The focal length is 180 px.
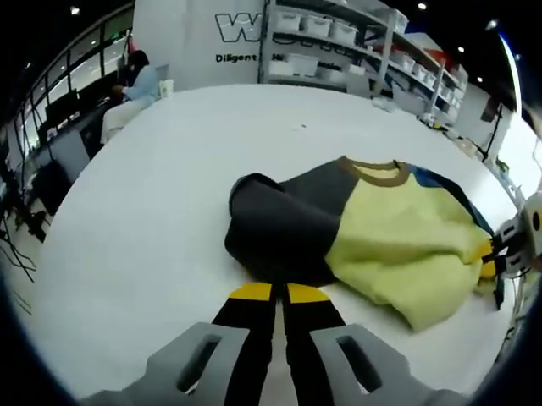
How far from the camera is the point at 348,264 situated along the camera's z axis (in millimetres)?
117

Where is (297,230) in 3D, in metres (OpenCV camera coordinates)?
(0.015, 0.018, 0.115)

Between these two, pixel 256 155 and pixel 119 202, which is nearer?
pixel 119 202

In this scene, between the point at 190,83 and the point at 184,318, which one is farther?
the point at 190,83

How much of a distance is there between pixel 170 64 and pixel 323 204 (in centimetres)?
258.4

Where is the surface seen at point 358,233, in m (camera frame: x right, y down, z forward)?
(0.057, 0.021, 0.112)

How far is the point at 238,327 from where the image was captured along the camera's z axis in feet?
0.199

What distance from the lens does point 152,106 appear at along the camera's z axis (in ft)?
1.615

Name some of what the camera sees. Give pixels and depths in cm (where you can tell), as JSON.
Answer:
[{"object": "seated person", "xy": [140, 85]}, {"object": "brown collar", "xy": [373, 173], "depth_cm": 23.3}, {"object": "round white table", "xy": [128, 211], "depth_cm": 15.8}]

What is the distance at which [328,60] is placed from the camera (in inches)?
75.89

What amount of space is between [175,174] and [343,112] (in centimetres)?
50.2

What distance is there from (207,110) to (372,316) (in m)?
0.508

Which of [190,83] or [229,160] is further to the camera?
[190,83]

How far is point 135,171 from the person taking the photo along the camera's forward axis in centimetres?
21.1

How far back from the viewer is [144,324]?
3.37 inches

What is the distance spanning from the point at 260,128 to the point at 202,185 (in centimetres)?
18.1

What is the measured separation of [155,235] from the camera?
0.470ft

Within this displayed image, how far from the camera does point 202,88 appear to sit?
2.144ft
